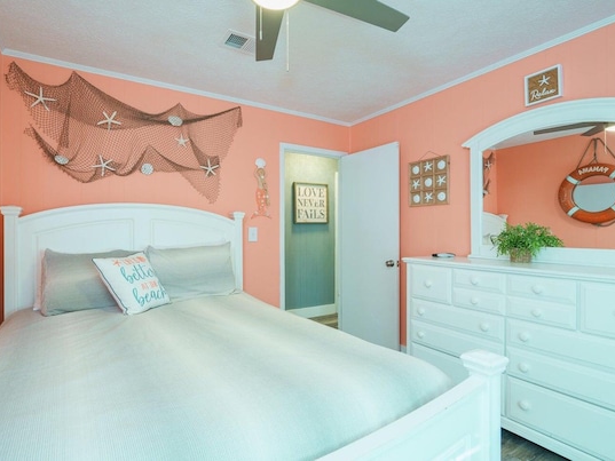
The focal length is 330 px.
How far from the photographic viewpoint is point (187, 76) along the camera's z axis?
2413mm

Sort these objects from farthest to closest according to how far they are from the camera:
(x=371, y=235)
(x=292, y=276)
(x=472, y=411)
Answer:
(x=292, y=276) > (x=371, y=235) > (x=472, y=411)

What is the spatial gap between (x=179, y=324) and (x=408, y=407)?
106 centimetres

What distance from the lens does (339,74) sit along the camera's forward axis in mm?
2468

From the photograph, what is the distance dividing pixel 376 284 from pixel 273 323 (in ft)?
5.78

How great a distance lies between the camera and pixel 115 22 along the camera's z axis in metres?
1.76

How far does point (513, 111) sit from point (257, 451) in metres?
2.56

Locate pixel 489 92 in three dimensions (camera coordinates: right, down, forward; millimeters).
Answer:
(1303, -998, 2448)

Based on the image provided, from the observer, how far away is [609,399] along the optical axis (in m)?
1.59

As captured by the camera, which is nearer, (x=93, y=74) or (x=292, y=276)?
(x=93, y=74)

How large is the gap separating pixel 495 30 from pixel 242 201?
2.11 meters

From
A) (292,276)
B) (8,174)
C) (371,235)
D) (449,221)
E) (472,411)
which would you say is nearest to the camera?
(472,411)

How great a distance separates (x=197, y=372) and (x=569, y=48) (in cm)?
266

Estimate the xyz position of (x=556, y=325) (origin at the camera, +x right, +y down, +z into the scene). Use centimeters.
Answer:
(127, 49, 176)

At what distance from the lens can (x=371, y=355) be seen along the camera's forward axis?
118cm

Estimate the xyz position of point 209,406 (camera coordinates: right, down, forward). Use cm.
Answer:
(-25, 45, 82)

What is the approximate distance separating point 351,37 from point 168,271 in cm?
182

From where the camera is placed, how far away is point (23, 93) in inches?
79.5

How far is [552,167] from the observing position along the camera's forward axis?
2171mm

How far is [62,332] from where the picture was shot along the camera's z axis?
4.63 ft

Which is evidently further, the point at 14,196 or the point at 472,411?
the point at 14,196

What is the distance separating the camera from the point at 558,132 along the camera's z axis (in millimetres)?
2126

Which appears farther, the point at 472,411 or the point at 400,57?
the point at 400,57
